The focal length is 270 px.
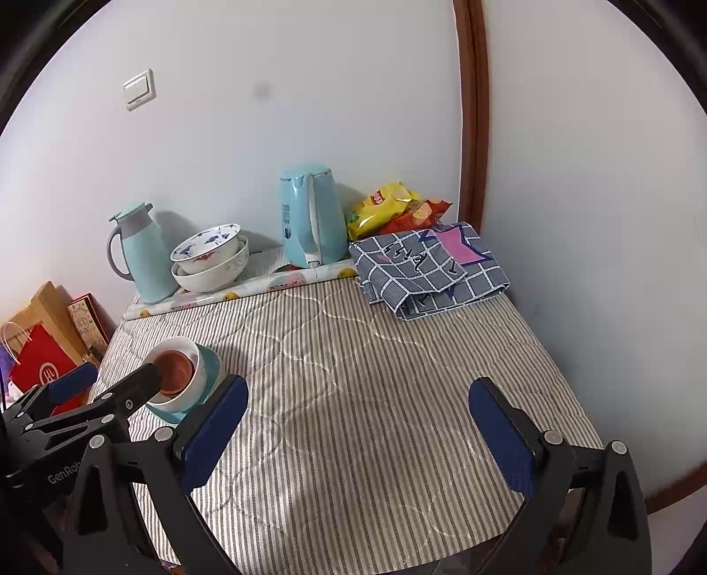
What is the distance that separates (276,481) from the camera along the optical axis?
0.877ft

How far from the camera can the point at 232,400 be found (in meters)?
0.096

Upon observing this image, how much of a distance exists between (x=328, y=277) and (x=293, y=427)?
0.304m

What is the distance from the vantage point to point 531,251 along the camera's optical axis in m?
0.518

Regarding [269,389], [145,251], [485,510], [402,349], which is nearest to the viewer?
[485,510]

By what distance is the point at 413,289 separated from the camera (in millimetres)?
427

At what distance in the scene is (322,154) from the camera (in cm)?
57.2

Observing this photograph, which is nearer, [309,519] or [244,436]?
[309,519]

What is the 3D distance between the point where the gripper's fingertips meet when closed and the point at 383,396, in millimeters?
245

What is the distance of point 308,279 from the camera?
0.534 meters

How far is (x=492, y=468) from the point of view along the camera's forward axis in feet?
0.842

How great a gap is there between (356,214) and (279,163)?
0.738 ft

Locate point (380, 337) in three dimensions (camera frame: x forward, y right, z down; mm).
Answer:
(434, 35, 58)

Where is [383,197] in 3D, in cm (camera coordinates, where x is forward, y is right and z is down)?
(59.5, 5.6, -23.9)

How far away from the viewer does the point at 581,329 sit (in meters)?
0.389

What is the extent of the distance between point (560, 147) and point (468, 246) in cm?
28.5

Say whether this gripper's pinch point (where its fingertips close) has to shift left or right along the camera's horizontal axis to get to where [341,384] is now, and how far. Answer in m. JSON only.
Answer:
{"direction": "left", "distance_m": 0.026}

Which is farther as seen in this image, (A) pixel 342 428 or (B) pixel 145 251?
(B) pixel 145 251

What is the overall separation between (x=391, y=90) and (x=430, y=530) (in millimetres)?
800

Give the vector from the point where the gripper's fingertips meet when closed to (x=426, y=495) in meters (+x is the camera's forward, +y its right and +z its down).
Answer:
(0.116, 0.075, 0.184)

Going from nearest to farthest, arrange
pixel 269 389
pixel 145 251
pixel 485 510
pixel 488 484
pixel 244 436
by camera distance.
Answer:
pixel 485 510, pixel 488 484, pixel 244 436, pixel 269 389, pixel 145 251

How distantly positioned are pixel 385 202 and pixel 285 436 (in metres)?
0.505

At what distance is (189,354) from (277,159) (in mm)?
467

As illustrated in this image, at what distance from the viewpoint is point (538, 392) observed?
12.72 inches

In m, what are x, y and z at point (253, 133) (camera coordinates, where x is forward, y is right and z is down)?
(0.505, -0.242, -0.384)

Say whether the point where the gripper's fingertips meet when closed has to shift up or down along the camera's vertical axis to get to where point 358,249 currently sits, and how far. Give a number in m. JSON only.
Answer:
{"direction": "up", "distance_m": 0.134}

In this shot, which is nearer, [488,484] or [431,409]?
[488,484]
